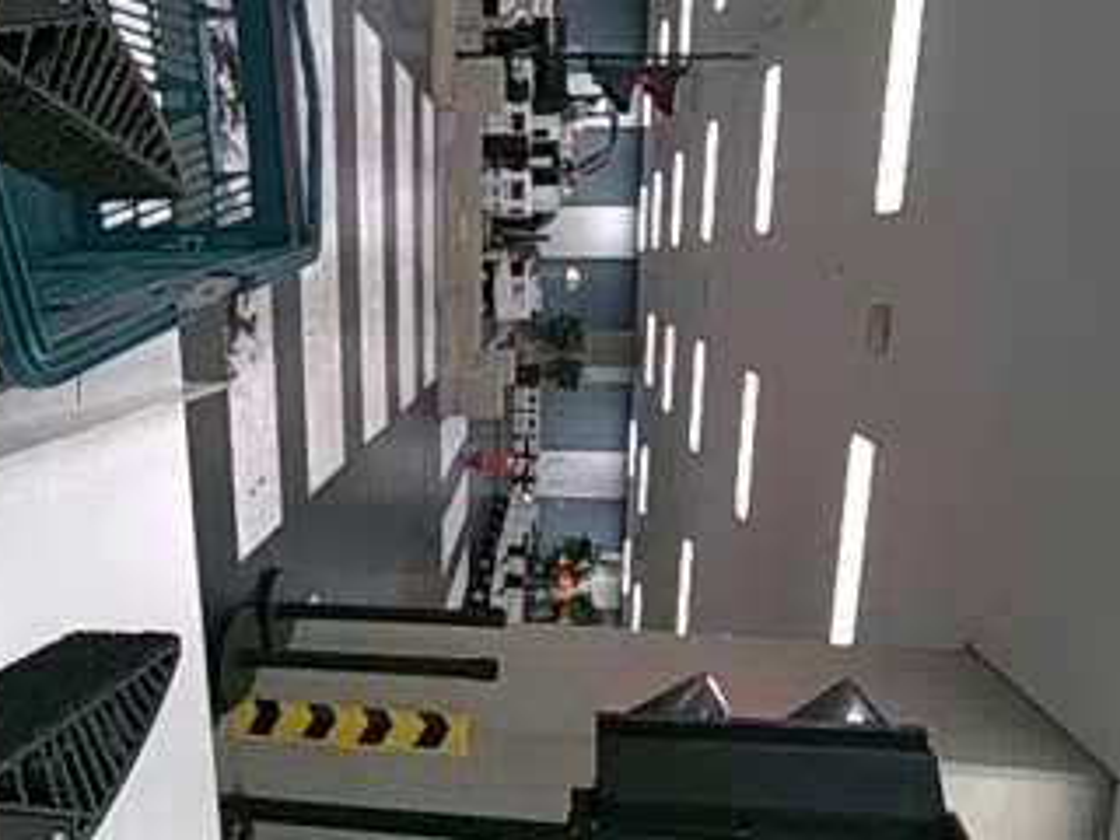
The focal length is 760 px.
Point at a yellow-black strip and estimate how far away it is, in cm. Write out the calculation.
Location: (355, 726)
Opposite edges: (232, 721), (466, 733)
Size in the image = sqrt((466 - 232)^2 + (733 - 721)^2) = 234 px
Actual size ≈ 78.2 cm
Distance from the camera = focal length * actual size / size in the image = 760 * 78.2 / 234 = 254.0 cm
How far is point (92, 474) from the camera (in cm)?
51.5
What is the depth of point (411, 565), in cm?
561.1
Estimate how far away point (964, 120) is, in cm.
311.4
